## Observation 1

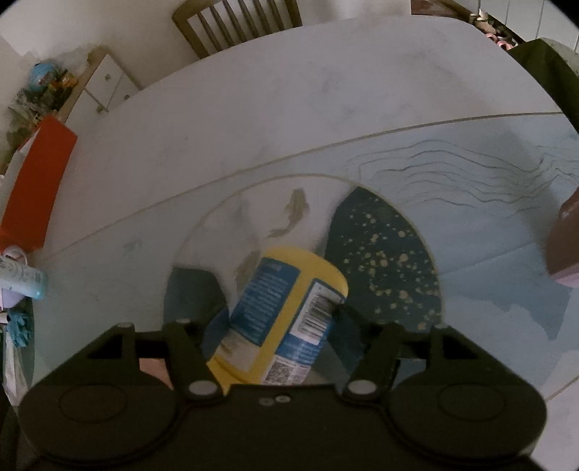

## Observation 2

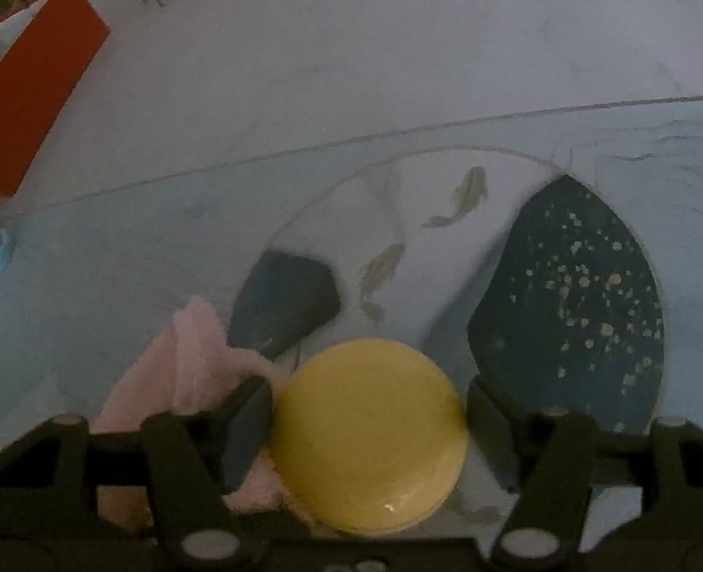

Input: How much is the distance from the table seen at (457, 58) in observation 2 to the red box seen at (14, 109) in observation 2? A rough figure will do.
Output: The distance is about 48 cm.
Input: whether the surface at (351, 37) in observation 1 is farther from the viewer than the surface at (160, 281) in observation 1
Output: yes
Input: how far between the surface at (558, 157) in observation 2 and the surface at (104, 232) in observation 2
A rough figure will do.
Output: It comes to 35 cm.
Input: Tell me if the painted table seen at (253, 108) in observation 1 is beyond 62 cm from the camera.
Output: no
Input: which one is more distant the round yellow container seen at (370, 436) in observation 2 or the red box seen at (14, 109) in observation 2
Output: Farther: the red box
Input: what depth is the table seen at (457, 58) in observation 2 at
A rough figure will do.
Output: It's about 37 cm away.
